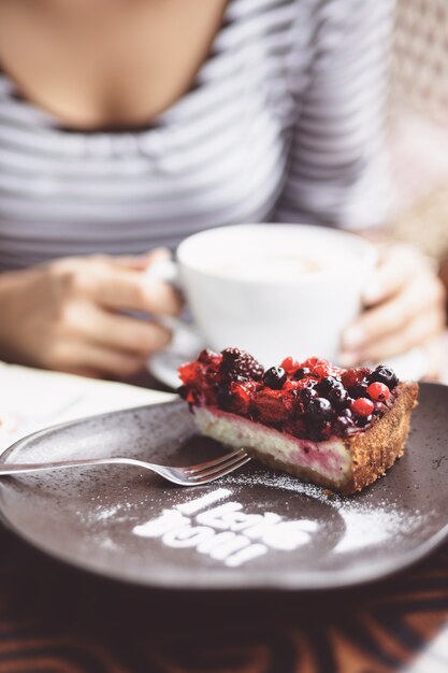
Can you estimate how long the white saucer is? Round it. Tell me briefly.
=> Around 16 cm long.
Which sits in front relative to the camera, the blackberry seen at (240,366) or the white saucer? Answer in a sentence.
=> Pretty sure it's the blackberry.
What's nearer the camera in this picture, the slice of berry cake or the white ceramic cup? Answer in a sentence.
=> That's the slice of berry cake.
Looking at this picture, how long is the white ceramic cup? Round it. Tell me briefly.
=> Best guess, 12 cm.
